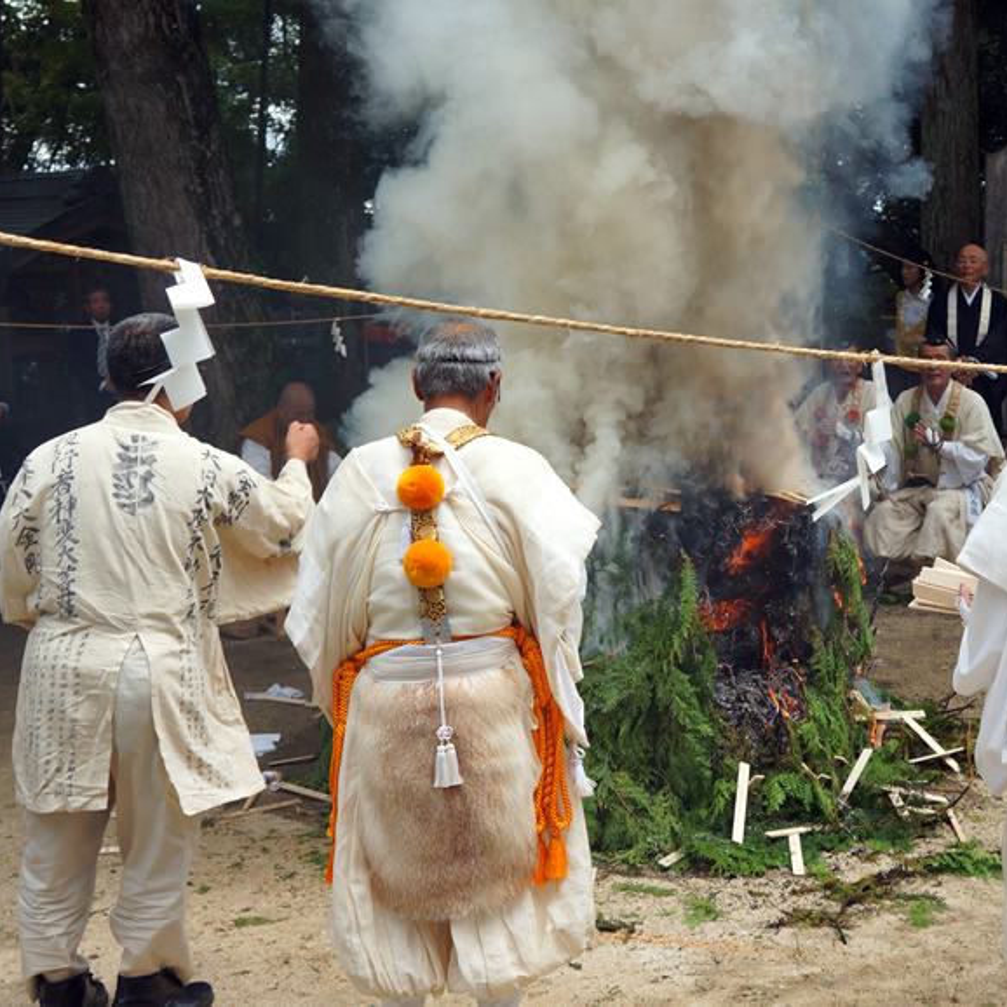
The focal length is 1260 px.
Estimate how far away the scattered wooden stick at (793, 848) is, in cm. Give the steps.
Edge pixels: (794, 826), (794, 875)
True span: about 19.6 cm
Span in the image = 875 - 826 = 49 px
Depth = focal length * true span / span in the image = 1260 * 19.6 / 49 = 504.0 cm
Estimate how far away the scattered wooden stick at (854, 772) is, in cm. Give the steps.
Edge pixels: (869, 747), (840, 802)
True span: about 26.2 cm
Span in the image = sqrt((869 - 840)^2 + (802 - 747)^2) = 62 px
Depth = focal length * true span / span in the image = 1260 * 26.2 / 62 = 532.5 cm
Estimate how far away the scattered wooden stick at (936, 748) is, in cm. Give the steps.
Edge pixels: (902, 717), (959, 772)
True span: about 36.5 cm
Span in the image = sqrt((959 - 902)^2 + (772 - 717)^2) = 79 px
Depth = focal length * true span / span in the image = 1260 * 36.5 / 79 = 582.2 cm
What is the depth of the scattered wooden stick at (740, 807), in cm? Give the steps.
Edge pixels: (744, 762), (736, 843)
True span: about 33.4 cm
Span in the image = sqrt((744 - 736)^2 + (843 - 762)^2) = 81 px
Depth = focal length * true span / span in the image = 1260 * 33.4 / 81 = 519.6 cm
